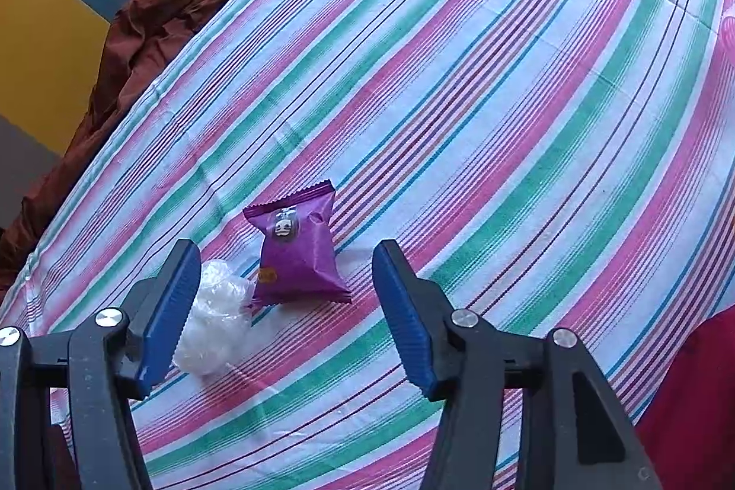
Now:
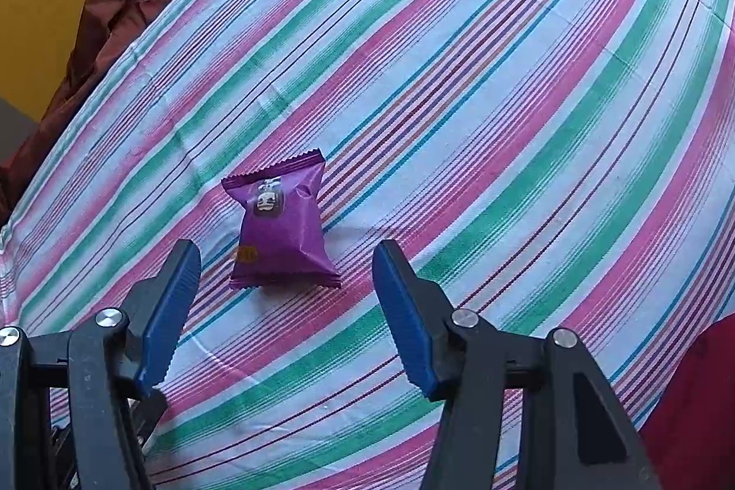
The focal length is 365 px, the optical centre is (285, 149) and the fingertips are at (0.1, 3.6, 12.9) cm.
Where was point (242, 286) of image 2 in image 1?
[263, 304]
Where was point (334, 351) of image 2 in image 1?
[346, 361]
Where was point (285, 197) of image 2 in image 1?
[299, 223]
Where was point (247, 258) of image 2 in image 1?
[267, 279]
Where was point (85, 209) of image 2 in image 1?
[113, 238]
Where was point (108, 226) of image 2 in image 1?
[135, 253]
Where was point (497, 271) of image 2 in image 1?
[491, 283]
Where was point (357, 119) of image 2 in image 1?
[363, 151]
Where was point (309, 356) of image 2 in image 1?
[324, 366]
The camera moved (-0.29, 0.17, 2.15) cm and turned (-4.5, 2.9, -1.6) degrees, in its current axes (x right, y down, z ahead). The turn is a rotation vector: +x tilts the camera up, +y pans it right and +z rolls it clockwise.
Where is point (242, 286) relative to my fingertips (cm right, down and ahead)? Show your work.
In image 1: (263, 304)
Lens distortion: too large to triangulate
Depth by eye ~ 17.5 cm
Right of the camera ~ -2.2 cm
Down from the camera ~ 7.0 cm
From the fingertips = (right, down, depth) - fingertips = (-2.2, 7.0, 17.5) - (0.1, 3.6, 12.9) = (-2.3, 3.4, 4.6) cm
Between the fingers? no
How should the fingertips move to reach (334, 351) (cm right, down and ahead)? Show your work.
In image 1: (346, 361)
Lens distortion: too large to triangulate
Depth by eye ~ 15.2 cm
Right of the camera ~ 2.3 cm
Down from the camera ~ 9.5 cm
From the fingertips = (right, down, depth) - fingertips = (2.3, 9.5, 15.2) - (0.1, 3.6, 12.9) = (2.2, 5.9, 2.3) cm
Between the fingers? no
